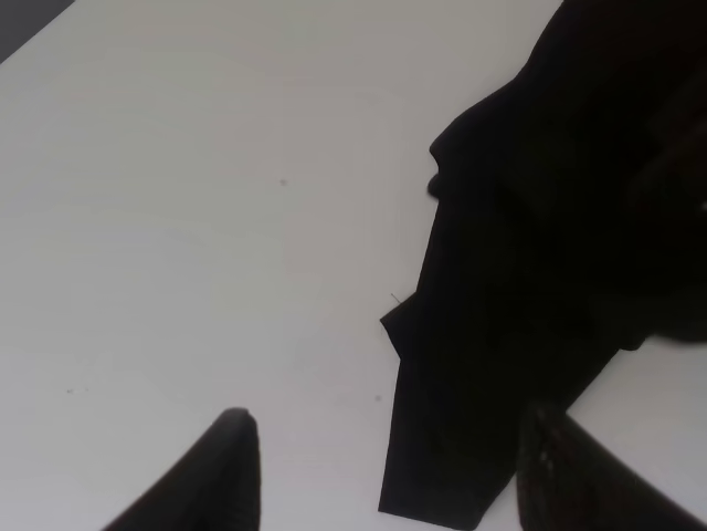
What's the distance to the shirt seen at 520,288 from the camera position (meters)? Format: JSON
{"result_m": 0.311}
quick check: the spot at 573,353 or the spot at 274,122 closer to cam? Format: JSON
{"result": "spot at 573,353"}
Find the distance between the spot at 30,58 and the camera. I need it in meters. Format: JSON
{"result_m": 0.391}
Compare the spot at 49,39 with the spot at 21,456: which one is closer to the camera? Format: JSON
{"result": "spot at 21,456"}
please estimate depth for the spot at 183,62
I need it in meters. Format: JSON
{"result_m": 0.376}
